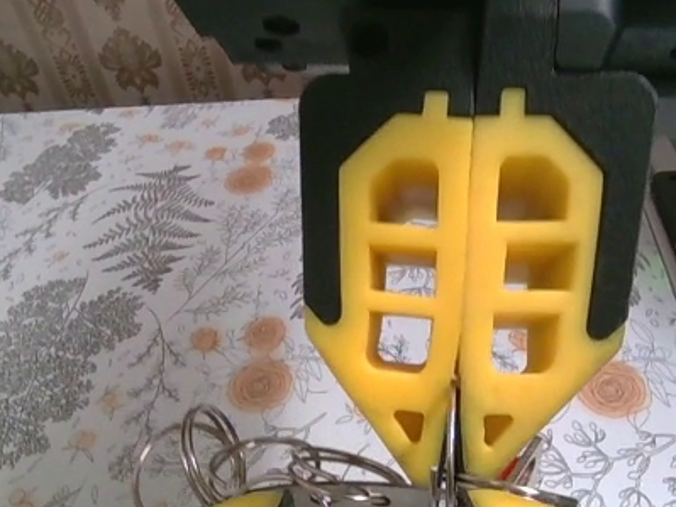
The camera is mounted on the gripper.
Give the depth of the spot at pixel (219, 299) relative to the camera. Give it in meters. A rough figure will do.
~0.45 m.
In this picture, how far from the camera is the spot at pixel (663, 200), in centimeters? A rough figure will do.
~46 cm.
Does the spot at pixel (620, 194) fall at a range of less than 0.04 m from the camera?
No.
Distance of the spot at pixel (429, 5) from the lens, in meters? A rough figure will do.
~0.11 m.
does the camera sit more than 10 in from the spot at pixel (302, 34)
No.
